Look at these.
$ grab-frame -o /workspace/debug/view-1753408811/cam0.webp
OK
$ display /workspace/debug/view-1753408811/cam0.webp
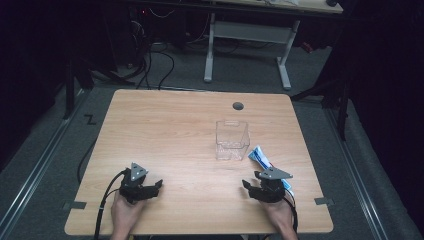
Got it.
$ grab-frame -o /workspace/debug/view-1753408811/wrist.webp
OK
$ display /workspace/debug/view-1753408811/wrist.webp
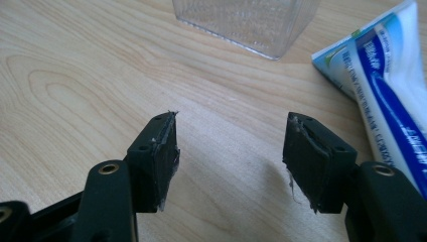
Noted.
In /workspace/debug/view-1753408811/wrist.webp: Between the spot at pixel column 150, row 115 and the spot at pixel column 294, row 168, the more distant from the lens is the spot at pixel column 150, row 115.
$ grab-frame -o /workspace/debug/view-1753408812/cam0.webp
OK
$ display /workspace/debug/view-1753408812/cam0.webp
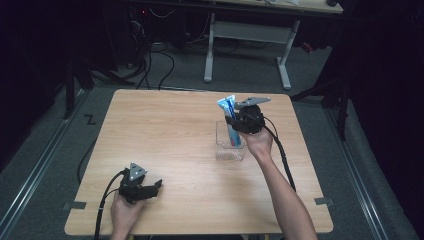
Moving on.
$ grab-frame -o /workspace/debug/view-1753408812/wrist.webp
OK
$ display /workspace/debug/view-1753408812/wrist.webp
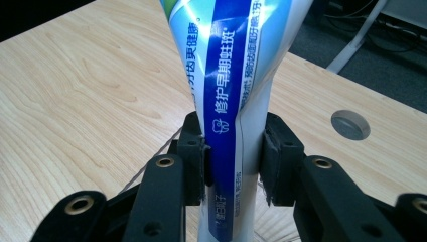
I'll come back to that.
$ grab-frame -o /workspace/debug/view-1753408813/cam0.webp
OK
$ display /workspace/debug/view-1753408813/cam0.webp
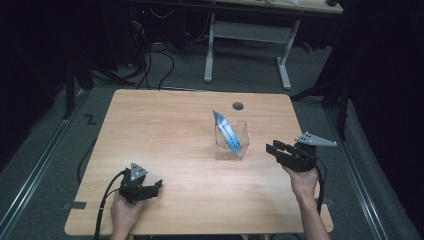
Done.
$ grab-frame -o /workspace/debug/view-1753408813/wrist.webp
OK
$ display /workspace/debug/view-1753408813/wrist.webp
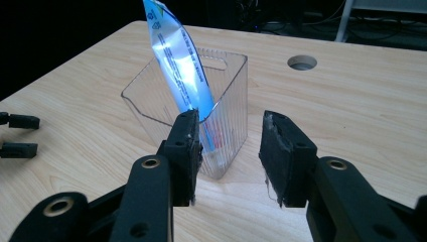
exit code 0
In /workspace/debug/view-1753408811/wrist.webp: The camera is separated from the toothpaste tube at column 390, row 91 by 3.9 inches.
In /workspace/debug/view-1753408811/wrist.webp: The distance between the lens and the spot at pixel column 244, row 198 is 4.2 inches.
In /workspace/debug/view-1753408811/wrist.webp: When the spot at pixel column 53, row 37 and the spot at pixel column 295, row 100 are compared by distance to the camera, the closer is the spot at pixel column 295, row 100.
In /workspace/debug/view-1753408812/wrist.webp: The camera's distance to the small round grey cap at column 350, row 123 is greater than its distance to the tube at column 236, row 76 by 8.9 inches.
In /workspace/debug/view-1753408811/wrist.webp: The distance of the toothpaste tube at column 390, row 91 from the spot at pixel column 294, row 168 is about 2.3 inches.
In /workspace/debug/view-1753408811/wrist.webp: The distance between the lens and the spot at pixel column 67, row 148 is 4.9 inches.
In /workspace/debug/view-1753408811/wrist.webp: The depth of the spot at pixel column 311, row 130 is 3.1 inches.
